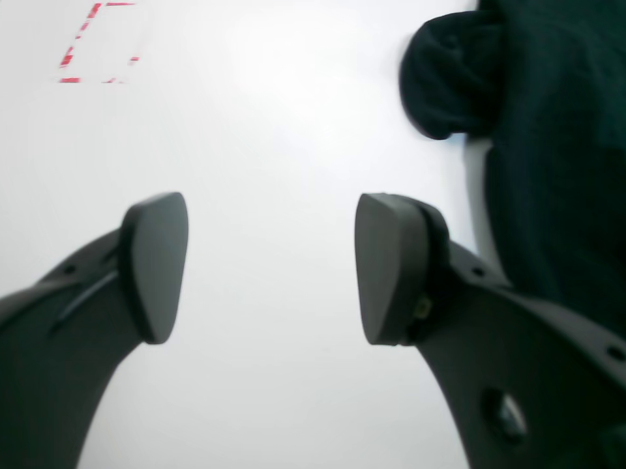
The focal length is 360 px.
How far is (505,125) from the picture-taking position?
28.4 cm

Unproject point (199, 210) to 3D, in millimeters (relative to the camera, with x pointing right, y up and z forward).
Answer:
(-86, 18, 262)

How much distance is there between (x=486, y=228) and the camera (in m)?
0.26

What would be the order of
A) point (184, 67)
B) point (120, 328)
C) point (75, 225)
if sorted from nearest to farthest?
point (120, 328), point (75, 225), point (184, 67)

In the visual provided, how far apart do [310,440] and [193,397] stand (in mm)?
69

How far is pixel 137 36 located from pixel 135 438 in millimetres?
397

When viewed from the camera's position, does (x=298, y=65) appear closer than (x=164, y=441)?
No

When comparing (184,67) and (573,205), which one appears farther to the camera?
(184,67)

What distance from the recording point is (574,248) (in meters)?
0.24

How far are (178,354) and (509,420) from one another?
18.6cm

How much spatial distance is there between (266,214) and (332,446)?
0.502ft

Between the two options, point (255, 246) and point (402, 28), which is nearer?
point (255, 246)

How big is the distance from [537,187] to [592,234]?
0.04m

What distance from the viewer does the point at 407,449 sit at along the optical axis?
0.19m

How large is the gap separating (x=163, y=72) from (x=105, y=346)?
1.136ft

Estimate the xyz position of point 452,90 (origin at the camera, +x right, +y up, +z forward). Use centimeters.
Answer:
(11.5, 12.1, 30.9)

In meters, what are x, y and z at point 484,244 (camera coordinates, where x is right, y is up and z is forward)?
(0.115, -0.007, 0.251)

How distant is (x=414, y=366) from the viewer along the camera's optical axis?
208mm

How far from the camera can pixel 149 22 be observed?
0.39 m

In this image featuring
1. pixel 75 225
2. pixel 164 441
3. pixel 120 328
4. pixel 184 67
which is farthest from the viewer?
pixel 184 67

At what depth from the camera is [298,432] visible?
0.616 feet

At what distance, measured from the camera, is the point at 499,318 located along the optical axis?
6.9cm

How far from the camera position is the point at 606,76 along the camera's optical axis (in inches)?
11.90
